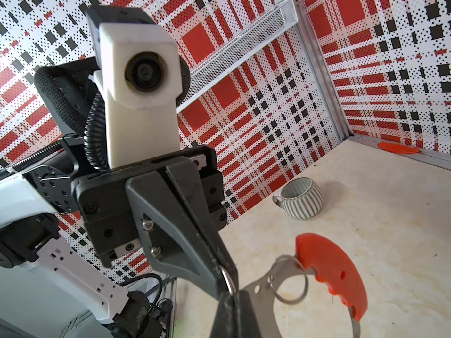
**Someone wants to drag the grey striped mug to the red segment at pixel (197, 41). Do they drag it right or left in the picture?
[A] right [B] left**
B

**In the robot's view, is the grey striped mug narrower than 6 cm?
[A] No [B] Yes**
A

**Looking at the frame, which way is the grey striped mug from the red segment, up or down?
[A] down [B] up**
A

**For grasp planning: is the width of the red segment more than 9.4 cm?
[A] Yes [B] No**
B

